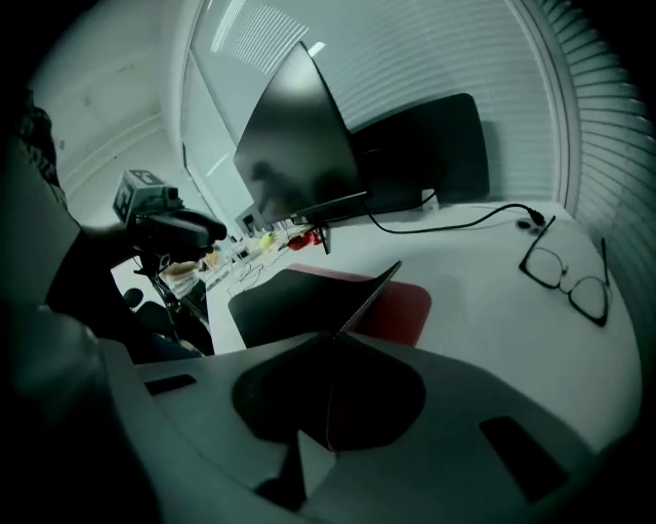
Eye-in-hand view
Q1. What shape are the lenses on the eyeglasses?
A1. They're rounded.

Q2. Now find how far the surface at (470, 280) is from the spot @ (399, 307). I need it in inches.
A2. 4.4 inches

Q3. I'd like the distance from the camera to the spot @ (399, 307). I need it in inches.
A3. 7.5 inches

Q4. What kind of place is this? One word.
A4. Office

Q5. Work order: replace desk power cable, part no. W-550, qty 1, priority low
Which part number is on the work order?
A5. Part no. W-550

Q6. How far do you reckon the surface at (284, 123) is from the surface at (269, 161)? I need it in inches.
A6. 6.1 inches

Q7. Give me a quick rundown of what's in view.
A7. A white desk with a dark monitor, a black cable and a pair of black-framed glasses on it, plus a black and red flat item near the gripper. A person is partly visible on the left, next to some dark equipment and a cluttered stretch of desk. Behind it all there's a glass partition and window blinds.

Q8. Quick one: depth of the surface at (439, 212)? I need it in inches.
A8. 13.3 inches

